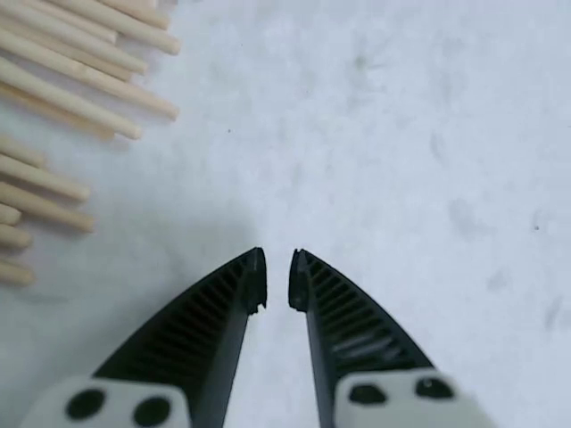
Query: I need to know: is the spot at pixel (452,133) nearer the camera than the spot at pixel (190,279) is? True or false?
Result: false
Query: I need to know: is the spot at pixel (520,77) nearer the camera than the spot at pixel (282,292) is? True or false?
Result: false
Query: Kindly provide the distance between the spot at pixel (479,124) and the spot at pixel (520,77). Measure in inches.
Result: 1.6 inches
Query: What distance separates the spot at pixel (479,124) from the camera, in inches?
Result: 8.2 inches
